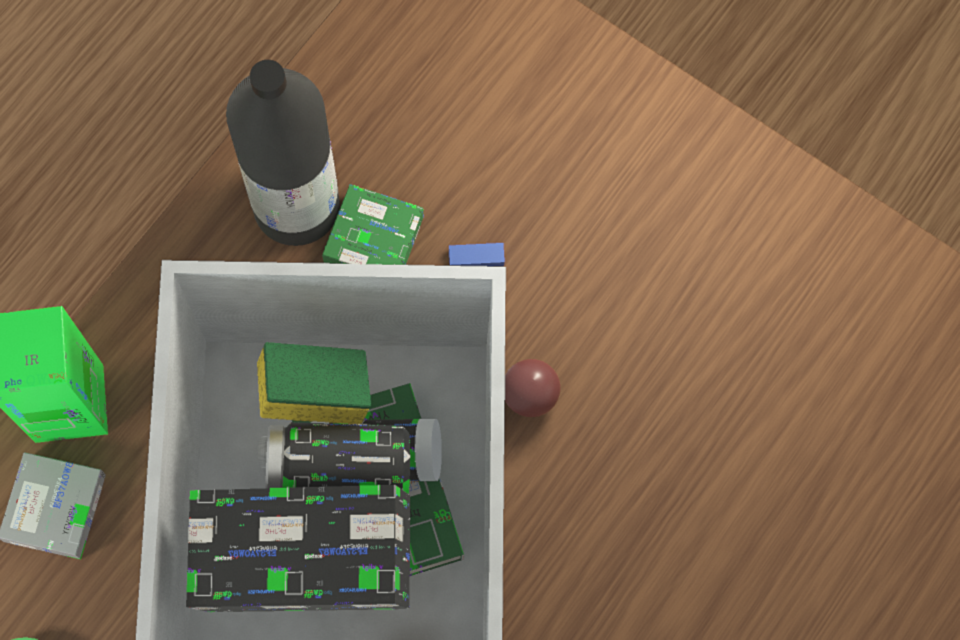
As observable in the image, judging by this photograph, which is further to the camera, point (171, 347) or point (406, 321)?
point (406, 321)

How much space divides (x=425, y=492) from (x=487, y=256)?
0.829 feet

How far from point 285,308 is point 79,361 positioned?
0.193 meters

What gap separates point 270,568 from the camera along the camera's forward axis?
1443 mm

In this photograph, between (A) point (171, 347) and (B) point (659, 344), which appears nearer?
(A) point (171, 347)

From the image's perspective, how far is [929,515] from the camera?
1.697 metres

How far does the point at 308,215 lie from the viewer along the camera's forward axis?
1691 mm

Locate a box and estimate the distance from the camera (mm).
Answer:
(50,376), 1516 mm

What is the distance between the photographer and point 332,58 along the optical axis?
5.985 feet

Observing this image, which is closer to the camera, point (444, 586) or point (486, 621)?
point (486, 621)

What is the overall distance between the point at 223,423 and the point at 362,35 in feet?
1.438

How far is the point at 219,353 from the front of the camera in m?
1.726

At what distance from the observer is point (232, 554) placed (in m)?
1.450

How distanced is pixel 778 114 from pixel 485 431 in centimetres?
109.6

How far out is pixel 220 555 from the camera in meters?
1.452

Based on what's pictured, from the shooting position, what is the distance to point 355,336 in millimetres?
1703

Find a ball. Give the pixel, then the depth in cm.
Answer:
[531, 388], 166.8 cm

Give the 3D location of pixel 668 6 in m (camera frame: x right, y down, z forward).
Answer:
(0.288, -0.479, 2.666)

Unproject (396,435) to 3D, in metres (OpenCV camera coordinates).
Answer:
(-0.073, 0.102, 1.536)
